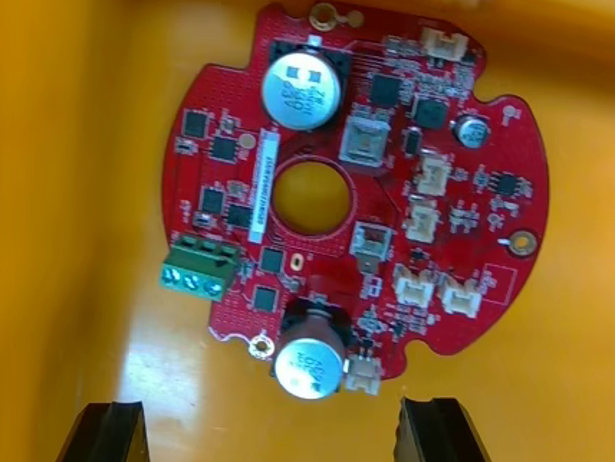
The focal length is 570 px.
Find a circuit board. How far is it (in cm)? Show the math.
Pixel: (447, 212)
Opposite edges: (166, 159), (545, 219)
Size in pixels = sqrt((545 - 166)^2 + (219 - 159)^2) = 384 px
Physical size ≈ 9.1 cm
Depth = focal length * physical size / size in pixels = 570 * 9.1 / 384 = 13.5 cm
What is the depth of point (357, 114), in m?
0.130
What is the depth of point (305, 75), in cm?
11.4
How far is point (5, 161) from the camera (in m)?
0.092
